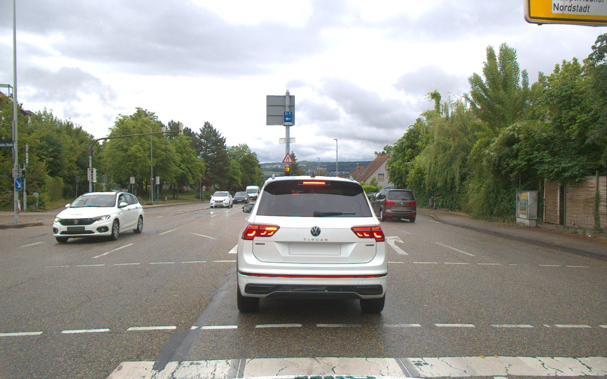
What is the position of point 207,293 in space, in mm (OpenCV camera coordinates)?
(-1484, 1496, 7481)

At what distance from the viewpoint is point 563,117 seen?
728 inches

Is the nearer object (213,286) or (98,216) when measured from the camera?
(213,286)

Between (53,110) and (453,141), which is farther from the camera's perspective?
(53,110)

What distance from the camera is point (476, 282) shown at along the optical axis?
8620mm

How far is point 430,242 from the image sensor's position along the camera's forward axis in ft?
50.3

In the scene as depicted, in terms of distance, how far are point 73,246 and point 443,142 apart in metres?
25.1

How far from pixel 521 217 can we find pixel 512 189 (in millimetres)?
1417

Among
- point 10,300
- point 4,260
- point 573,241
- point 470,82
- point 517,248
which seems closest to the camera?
point 10,300

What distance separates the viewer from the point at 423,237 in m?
16.9

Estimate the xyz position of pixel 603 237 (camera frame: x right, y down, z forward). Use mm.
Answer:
(9508, 1574, 16437)

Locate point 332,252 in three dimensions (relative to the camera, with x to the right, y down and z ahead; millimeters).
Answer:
(265, 697, 5626)

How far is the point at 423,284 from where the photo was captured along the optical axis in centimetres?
835

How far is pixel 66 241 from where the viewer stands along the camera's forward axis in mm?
16134

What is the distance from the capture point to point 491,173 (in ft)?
72.8

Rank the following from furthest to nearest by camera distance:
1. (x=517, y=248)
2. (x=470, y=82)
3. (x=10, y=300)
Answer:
(x=470, y=82) > (x=517, y=248) > (x=10, y=300)

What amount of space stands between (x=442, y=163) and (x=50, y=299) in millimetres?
28938

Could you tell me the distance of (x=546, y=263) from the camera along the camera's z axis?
11348mm

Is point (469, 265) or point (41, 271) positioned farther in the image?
point (469, 265)

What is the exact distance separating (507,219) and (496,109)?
501cm

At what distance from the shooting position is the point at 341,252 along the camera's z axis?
5580mm

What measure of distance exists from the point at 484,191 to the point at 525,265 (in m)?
14.5

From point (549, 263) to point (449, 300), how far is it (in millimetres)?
5410
